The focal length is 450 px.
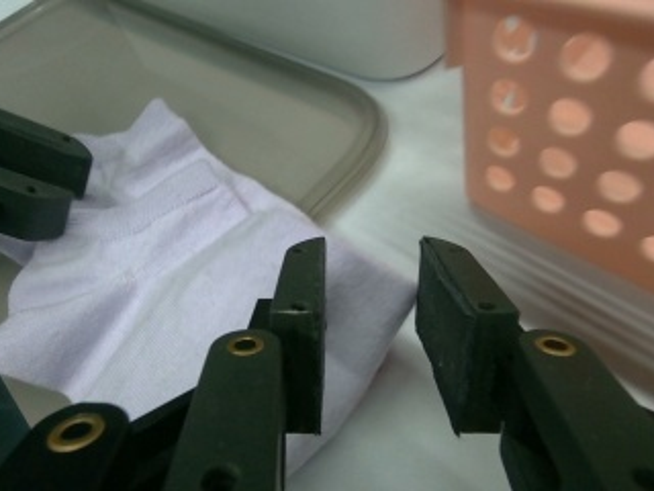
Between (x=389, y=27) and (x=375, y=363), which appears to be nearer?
(x=375, y=363)

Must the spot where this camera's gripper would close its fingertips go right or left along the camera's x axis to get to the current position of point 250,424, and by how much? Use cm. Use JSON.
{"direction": "left", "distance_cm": 2.0}

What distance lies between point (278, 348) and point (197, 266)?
8.4 centimetres

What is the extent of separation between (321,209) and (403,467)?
91mm

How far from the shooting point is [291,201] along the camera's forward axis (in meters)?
0.172

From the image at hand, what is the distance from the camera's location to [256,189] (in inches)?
6.61

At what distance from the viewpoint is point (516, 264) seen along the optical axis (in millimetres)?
139

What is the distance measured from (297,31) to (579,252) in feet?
0.504

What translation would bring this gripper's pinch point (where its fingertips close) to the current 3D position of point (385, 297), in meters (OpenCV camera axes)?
(0.003, 0.006, -0.007)

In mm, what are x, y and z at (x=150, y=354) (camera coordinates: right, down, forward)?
(-48, 30, 121)

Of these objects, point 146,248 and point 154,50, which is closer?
point 146,248

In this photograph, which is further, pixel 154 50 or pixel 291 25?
pixel 154 50

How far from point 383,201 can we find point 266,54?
0.116m

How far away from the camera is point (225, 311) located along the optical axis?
12.3 centimetres

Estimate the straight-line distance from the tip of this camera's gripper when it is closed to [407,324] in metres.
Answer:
0.025

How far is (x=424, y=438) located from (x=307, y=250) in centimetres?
6.3

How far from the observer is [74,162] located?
0.559 feet

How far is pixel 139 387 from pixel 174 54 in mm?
204

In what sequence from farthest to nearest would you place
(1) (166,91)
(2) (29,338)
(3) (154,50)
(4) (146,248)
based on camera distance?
(3) (154,50) → (1) (166,91) → (4) (146,248) → (2) (29,338)

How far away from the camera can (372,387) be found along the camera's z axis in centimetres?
12.8

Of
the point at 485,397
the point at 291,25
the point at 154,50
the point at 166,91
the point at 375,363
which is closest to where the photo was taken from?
the point at 485,397

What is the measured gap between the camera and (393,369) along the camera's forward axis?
130mm

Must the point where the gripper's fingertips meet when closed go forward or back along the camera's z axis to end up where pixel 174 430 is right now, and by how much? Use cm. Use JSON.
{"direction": "back", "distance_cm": 4.9}

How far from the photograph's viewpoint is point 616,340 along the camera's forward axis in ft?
0.394

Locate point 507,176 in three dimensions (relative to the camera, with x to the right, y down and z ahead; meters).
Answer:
(0.053, -0.020, 0.128)

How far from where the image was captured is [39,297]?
0.505ft

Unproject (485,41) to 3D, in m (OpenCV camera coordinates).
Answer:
(0.035, -0.046, 0.098)
